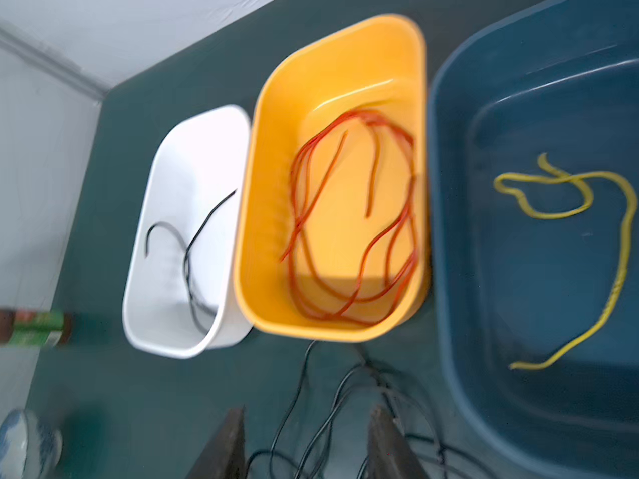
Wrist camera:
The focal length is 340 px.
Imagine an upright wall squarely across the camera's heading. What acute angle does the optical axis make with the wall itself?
35 deg
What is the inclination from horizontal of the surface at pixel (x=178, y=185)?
80 deg
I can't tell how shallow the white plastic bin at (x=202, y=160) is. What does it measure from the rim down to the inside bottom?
6.3 centimetres
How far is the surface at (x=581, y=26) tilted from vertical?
9 deg
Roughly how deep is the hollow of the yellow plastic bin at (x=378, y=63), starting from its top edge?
6.3 centimetres
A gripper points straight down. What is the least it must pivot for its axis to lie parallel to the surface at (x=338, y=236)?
88 deg
